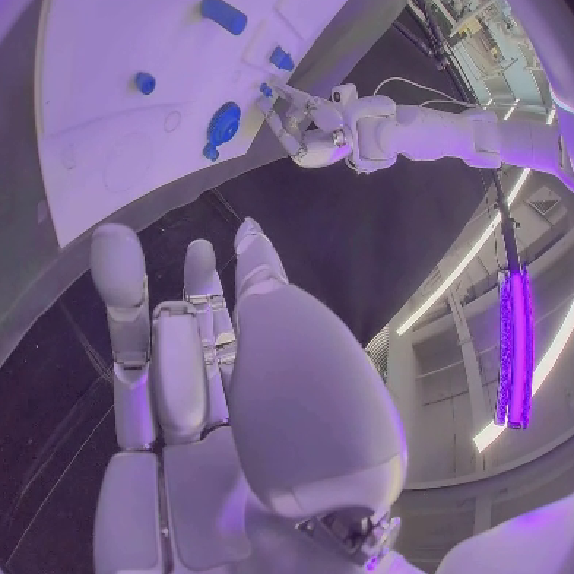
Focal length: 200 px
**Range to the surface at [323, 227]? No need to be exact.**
Approximately 94 cm.

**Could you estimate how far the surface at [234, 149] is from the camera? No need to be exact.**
Approximately 37 cm.

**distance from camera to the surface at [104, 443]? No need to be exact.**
Approximately 39 cm.

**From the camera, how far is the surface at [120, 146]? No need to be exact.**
Approximately 13 cm.

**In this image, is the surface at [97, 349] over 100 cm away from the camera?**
No.

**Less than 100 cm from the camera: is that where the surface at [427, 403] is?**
No.

